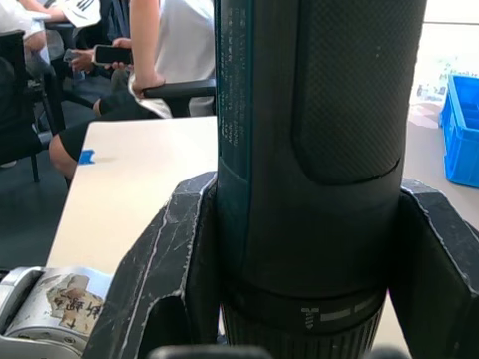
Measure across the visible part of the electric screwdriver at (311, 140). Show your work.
True size: about 3.2 cm
Endpoints: (219, 140), (404, 140)
Size in pixels = 404 - 219 = 185 px
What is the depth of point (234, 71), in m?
0.062
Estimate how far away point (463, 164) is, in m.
0.482
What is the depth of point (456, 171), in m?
0.489
